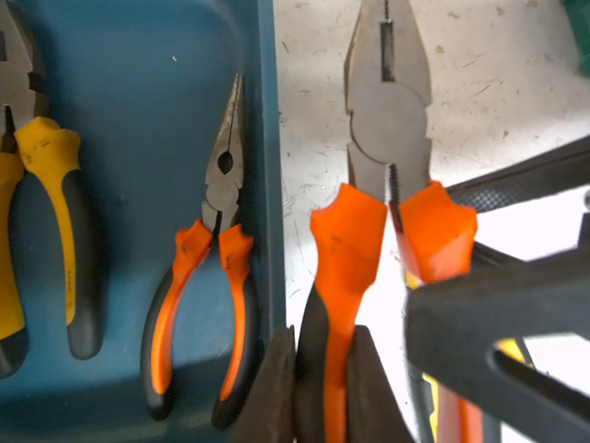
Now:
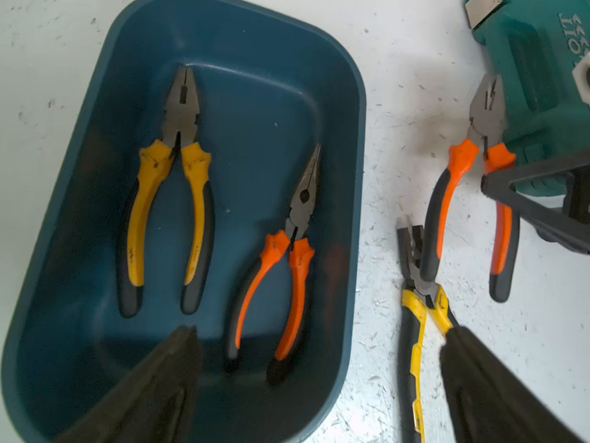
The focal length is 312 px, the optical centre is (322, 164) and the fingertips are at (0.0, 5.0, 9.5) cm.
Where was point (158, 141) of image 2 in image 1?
out of view
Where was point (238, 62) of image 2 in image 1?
out of view
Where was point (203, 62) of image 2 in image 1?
out of view
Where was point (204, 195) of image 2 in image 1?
[65, 194]
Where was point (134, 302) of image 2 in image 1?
[3, 359]
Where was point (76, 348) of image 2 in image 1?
out of view
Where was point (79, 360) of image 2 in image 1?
out of view
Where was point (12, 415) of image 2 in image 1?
out of view
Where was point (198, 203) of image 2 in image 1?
[59, 208]
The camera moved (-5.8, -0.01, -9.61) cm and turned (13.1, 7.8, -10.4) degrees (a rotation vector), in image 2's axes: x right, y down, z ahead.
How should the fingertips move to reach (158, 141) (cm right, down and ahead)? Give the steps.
Same point in image 1: out of view, so can't triangulate
Estimated depth: about 21.8 cm
Right of the camera = (x - centre x) * depth / focal length = (158 - 322) * 21.8 / 312 = -11.5 cm
Down from the camera = (y - centre y) * depth / focal length = (141 - 164) * 21.8 / 312 = -1.6 cm
Offset = (right, down, depth) - fingertips = (-11.5, -1.6, 21.8) - (0.0, 5.0, 9.5) = (-11.5, -6.6, 12.3) cm
Between the fingers? no
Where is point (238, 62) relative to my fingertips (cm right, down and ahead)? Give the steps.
Same point in image 1: out of view, so can't triangulate
Estimated depth: about 25.8 cm
Right of the camera: about -7.0 cm
Down from the camera: about -7.9 cm
Offset = (right, down, depth) - fingertips = (-7.0, -7.9, 25.8) - (0.0, 5.0, 9.5) = (-7.0, -12.9, 16.3) cm
Between the fingers? no
